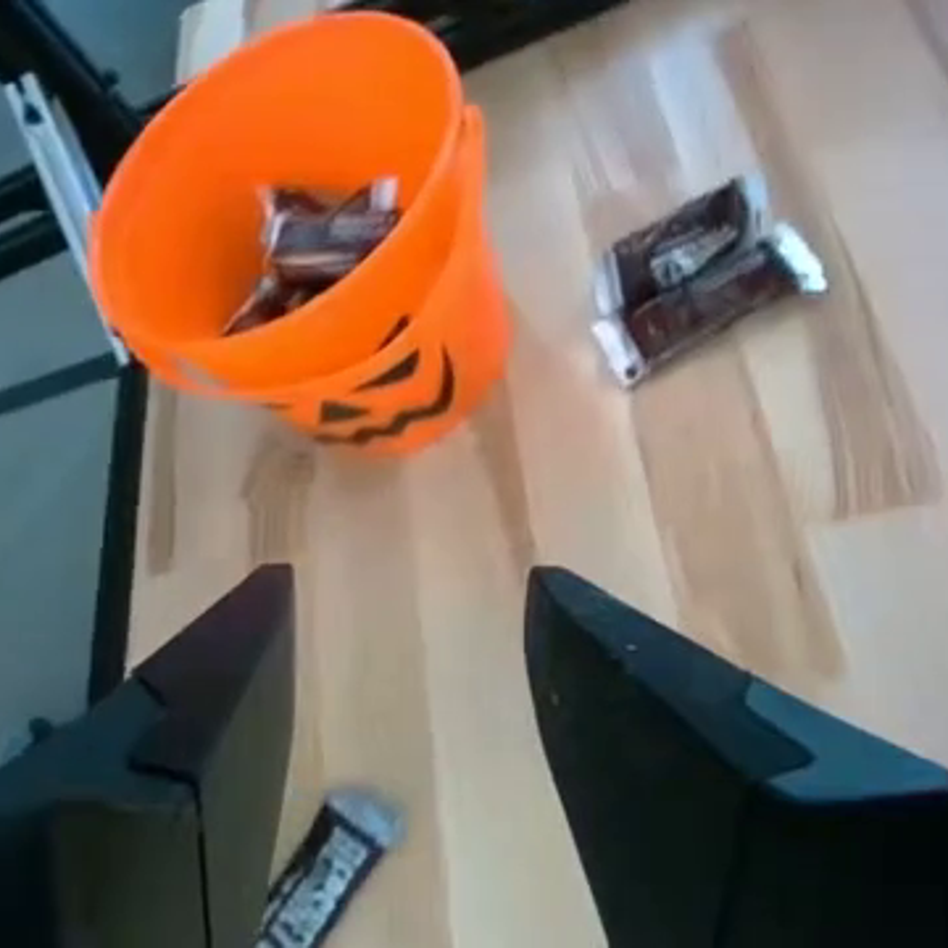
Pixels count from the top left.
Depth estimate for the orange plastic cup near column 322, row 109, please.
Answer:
34.3 centimetres
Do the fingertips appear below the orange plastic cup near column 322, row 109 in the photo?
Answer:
yes
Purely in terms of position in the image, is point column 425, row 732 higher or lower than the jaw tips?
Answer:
lower
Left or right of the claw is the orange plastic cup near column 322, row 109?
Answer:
left
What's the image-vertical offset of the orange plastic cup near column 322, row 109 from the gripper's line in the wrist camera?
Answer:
up by 6.9 centimetres
